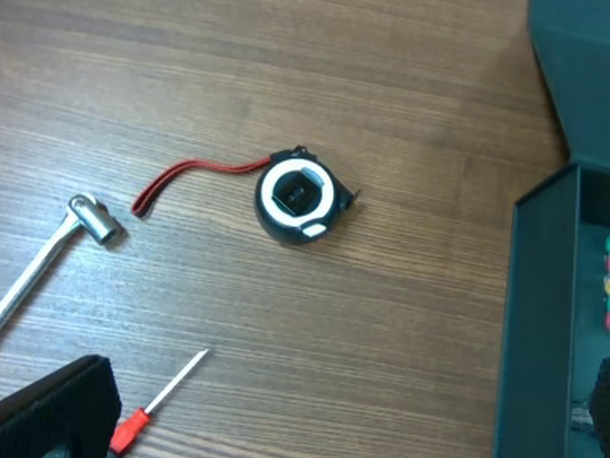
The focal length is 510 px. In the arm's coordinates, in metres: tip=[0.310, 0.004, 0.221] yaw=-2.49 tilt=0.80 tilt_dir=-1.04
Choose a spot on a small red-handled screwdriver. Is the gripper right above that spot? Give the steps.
Small red-handled screwdriver: at (129, 428)
Where the gripper would land: (308, 379)
Gap right in the image ≈ -0.100 m
Gap up in the image ≈ -0.028 m
Image right, in the arm's axes = (cos(yaw), sin(yaw)) = (cos(-2.49), sin(-2.49)) = (-0.795, -0.606)
Image up, in the arm's axes = (-sin(yaw), cos(yaw)) = (0.606, -0.795)
Move = gap right × image right + gap up × image up = -0.100 × (-0.795, -0.606) + (-0.028) × (0.606, -0.795) = (0.063, 0.083) m
Target = tip + move = (0.310, 0.004) + (0.063, 0.083) = (0.373, 0.087) m
Length of the move = √(0.063² + 0.083²) = 0.104 m
Lined up (within 0.02 m)? 0.104 ≥ 0.02, so no
